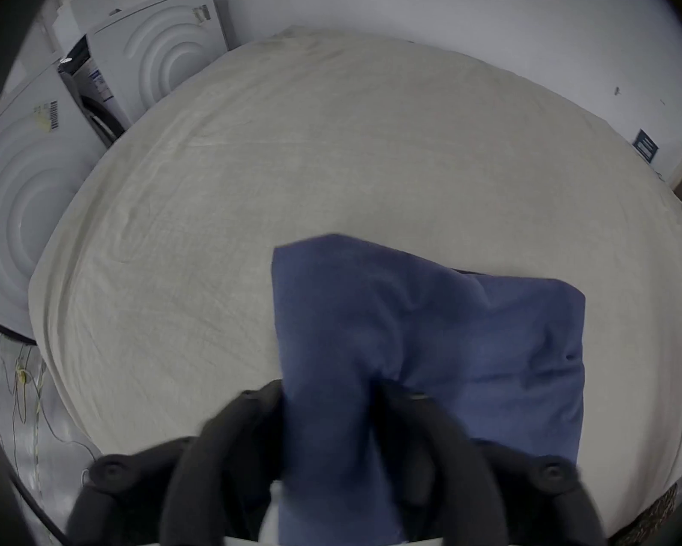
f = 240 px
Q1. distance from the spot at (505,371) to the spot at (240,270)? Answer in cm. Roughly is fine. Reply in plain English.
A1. The actual distance between the spot at (505,371) and the spot at (240,270) is close to 23 centimeters.

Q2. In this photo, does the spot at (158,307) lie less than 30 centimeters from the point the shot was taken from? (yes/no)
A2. yes

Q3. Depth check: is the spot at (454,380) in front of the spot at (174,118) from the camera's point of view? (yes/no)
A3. yes

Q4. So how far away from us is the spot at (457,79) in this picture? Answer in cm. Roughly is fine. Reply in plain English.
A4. The distance from the camera to the spot at (457,79) is 36 centimeters.

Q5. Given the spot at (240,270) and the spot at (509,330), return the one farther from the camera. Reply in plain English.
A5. Between the spot at (240,270) and the spot at (509,330), the more distant from the lens is the spot at (240,270).

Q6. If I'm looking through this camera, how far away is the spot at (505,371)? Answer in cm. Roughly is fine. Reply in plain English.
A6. The camera is separated from the spot at (505,371) by 14 centimeters.

